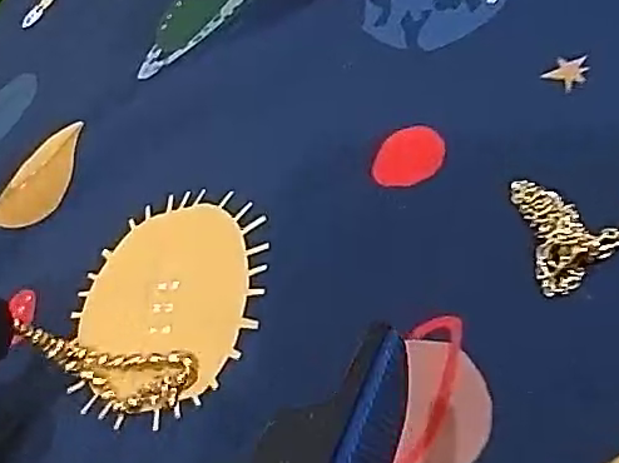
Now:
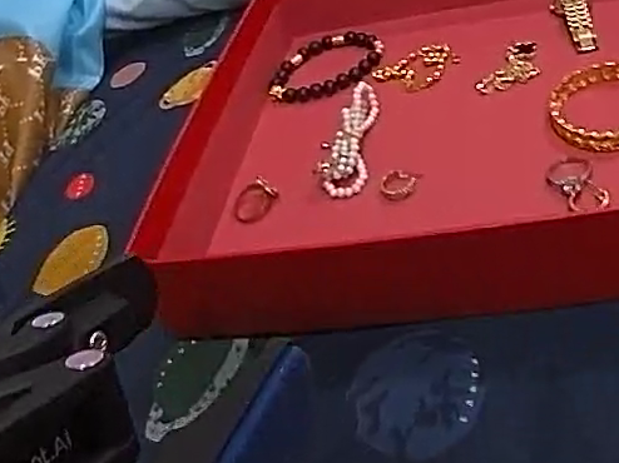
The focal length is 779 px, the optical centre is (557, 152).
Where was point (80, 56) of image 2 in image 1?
out of view
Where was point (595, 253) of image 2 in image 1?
out of view
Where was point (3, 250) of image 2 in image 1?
out of view
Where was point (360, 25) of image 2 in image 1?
out of view
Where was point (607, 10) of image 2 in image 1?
out of view
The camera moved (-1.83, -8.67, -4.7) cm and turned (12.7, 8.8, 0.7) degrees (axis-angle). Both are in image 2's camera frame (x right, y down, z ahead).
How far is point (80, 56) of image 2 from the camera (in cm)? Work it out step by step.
In image 1: out of view, so can't triangulate
Estimated depth ≈ 48.8 cm
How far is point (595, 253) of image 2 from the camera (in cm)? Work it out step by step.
In image 1: out of view, so can't triangulate
Estimated depth ≈ 26.8 cm
